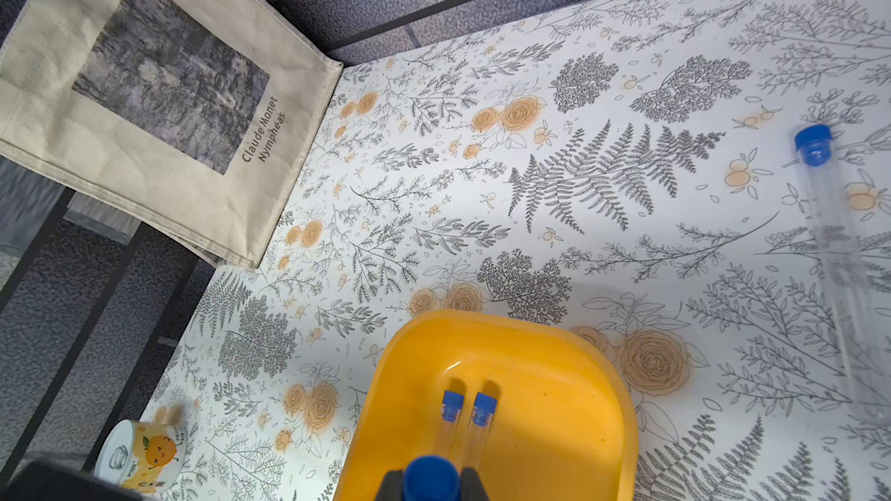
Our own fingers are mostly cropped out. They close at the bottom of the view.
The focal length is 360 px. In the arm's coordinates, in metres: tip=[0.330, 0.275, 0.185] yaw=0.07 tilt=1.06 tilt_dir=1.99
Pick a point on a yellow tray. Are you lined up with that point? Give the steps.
Yellow tray: at (561, 448)
Where the gripper would land, going straight down: (427, 489)
Error right in the picture ≈ 0.000 m
Error up in the picture ≈ 0.025 m
Picture right, in the arm's axes = (cos(yaw), sin(yaw)) = (cos(0.07), sin(0.07)) = (0.998, 0.070)
Picture up, in the arm's axes = (-sin(yaw), cos(yaw)) = (-0.070, 0.998)
Move = error right × picture right + error up × picture up = 0.000 × (0.998, 0.070) + 0.025 × (-0.070, 0.998) = (-0.002, 0.025) m
New position = tip + move = (0.330, 0.275) + (-0.002, 0.025) = (0.328, 0.300) m
Distance to move = √((-0.002)² + 0.025²) = 0.025 m
Lined up (within 0.02 m)? 0.025 ≥ 0.02, so no
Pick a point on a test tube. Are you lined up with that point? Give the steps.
Test tube: at (483, 412)
Where the gripper would land, going straight down: (427, 489)
Error right in the picture ≈ -0.048 m, ignoring height (the point only appears right of the landing spot because of the viewpoint)
Error up in the picture ≈ 0.047 m
Picture right, in the arm's axes = (cos(yaw), sin(yaw)) = (cos(0.07), sin(0.07)) = (0.998, 0.070)
Picture up, in the arm's axes = (-sin(yaw), cos(yaw)) = (-0.070, 0.998)
Move = error right × picture right + error up × picture up = -0.048 × (0.998, 0.070) + 0.047 × (-0.070, 0.998) = (-0.051, 0.044) m
New position = tip + move = (0.330, 0.275) + (-0.051, 0.044) = (0.279, 0.319) m
Distance to move = √((-0.051)² + 0.044²) = 0.067 m
Lined up (within 0.02 m)? 0.067 ≥ 0.02, so no
